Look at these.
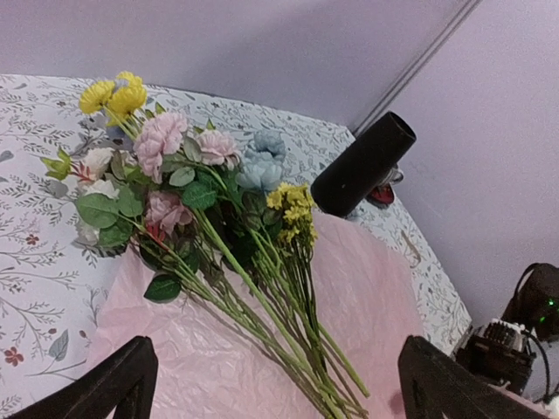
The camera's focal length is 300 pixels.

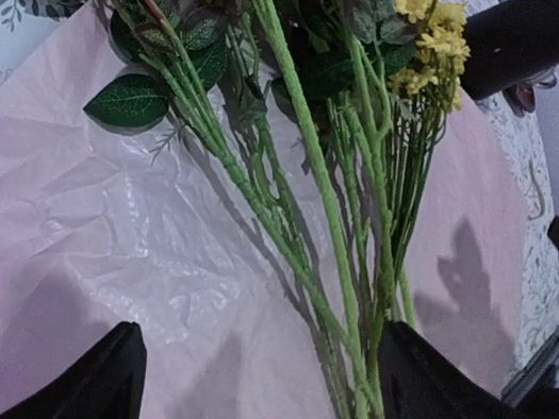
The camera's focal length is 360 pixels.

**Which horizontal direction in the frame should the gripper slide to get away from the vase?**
Left

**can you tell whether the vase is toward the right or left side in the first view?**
Right

